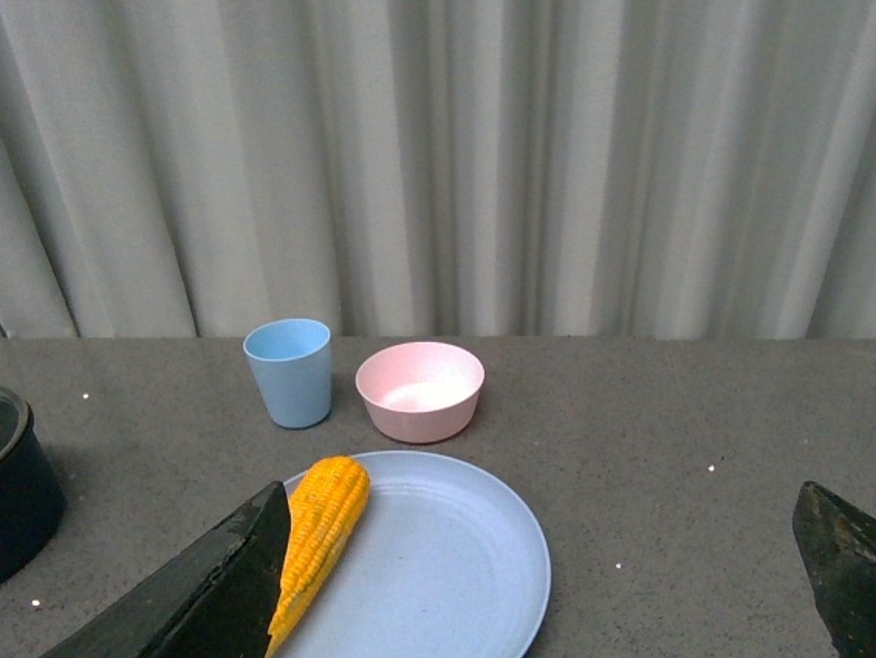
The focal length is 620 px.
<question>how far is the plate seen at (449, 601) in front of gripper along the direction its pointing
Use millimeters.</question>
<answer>194 millimeters forward.</answer>
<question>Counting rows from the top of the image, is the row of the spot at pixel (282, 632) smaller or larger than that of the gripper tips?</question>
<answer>The row number is larger for the spot at pixel (282, 632).</answer>
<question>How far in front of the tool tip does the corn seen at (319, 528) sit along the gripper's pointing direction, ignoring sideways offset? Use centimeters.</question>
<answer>22 centimeters ahead.</answer>
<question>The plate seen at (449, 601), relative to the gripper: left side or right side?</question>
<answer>Hmm, left.</answer>
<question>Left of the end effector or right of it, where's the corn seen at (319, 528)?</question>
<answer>Left, as far as I can tell.</answer>
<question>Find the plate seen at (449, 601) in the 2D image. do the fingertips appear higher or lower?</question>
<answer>The fingertips are higher in the 2D image.</answer>
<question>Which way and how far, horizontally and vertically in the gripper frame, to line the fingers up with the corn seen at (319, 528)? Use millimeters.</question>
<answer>Move 115 millimeters left and 233 millimeters down.</answer>
